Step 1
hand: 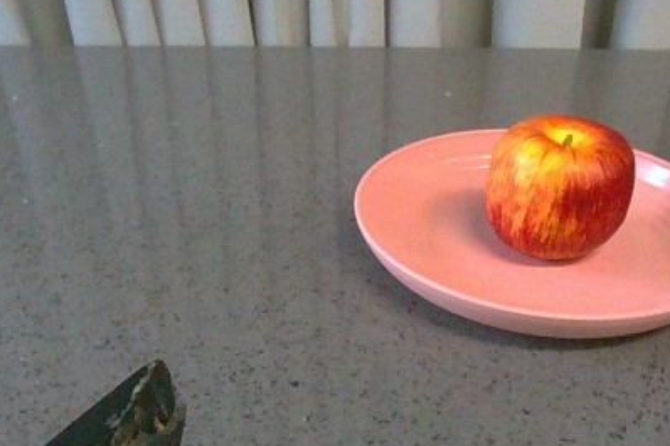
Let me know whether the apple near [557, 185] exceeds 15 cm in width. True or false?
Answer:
False
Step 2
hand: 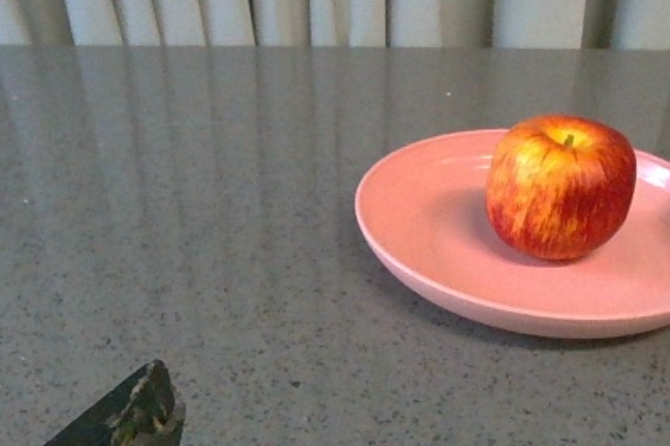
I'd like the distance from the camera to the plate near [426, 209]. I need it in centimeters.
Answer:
37.4 cm
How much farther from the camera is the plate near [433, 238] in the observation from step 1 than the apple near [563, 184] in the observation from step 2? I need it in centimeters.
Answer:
5.3 cm
